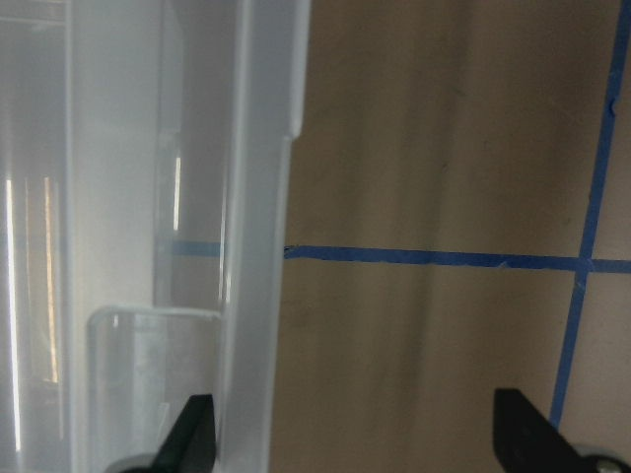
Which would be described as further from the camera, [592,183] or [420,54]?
[592,183]

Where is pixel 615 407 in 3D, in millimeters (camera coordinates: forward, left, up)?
(366, -240, -138)

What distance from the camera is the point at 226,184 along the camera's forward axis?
30.5cm

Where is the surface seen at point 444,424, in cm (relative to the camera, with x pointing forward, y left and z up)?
(35.7, -9.8, -14.6)

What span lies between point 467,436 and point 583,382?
0.328 feet

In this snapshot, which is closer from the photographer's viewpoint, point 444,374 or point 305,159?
point 305,159

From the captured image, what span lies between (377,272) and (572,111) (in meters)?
0.175

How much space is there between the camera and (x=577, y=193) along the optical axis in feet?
1.077

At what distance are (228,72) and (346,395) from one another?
0.799ft

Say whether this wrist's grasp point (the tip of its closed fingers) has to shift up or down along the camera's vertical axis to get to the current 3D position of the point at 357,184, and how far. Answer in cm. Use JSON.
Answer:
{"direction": "up", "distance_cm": 9.3}

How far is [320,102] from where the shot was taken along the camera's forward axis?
0.302 meters

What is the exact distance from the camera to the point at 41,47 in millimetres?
276

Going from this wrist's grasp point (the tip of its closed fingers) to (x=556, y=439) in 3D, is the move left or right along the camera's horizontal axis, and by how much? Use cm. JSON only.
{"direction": "right", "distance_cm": 4.7}

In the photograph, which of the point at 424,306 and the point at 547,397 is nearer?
the point at 424,306

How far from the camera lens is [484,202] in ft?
1.064

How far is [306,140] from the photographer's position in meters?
0.306

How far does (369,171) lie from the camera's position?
1.029 feet

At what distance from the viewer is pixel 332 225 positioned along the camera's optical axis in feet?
1.046

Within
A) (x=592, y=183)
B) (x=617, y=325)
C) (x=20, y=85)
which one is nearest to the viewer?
(x=20, y=85)

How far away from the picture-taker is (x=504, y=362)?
35.0 centimetres

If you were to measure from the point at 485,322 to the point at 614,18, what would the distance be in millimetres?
227

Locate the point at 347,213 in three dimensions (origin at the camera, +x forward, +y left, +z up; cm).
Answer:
(31.8, -2.1, 1.6)

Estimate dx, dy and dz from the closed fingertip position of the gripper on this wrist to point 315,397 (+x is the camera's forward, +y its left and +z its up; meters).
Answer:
(0.183, 0.014, -0.063)

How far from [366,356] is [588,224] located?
7.42 inches

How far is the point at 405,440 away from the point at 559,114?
0.872 feet

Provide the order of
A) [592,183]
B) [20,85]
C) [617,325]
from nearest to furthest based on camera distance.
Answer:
[20,85] < [592,183] < [617,325]

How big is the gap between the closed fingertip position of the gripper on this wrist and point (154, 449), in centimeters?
17.8
